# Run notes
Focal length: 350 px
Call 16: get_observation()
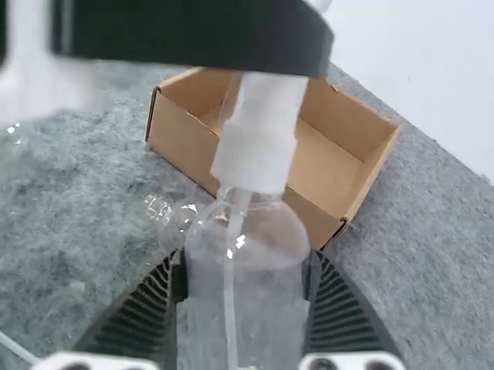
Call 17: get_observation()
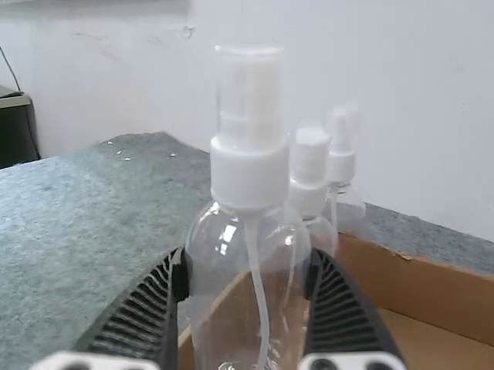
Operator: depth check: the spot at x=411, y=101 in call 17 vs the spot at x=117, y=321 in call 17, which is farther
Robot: the spot at x=411, y=101 in call 17
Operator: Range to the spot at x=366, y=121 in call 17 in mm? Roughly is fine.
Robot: approximately 428 mm
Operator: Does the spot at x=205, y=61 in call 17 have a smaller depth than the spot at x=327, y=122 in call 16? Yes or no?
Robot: no
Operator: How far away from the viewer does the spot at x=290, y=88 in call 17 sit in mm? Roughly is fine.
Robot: approximately 475 mm
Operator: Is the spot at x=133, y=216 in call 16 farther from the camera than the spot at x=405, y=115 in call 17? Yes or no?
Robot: no
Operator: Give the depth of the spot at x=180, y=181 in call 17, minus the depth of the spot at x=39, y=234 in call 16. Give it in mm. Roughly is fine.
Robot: 303 mm
